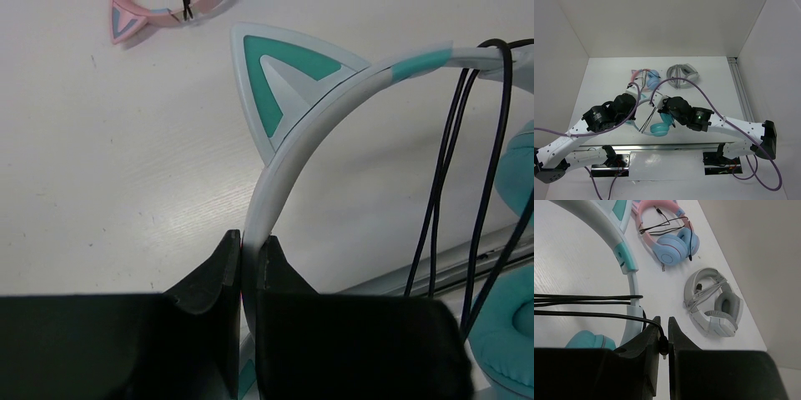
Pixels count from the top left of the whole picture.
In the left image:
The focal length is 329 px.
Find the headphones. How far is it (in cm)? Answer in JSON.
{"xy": [271, 171], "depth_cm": 11.9}
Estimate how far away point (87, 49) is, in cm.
40.5
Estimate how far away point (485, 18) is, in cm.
36.3
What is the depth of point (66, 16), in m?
0.407
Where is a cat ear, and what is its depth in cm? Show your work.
Position in the image: (288, 83)
Edges: (233, 27), (311, 108)
Size in the image = √((311 - 233)² + (108 - 27)²) = 112 px
True size ≈ 4.1 cm
Distance from the camera = focal length × true size / size in the image = 329 × 4.1 / 112 = 12.0 cm
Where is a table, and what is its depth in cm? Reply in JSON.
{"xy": [101, 166], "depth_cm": 40.3}
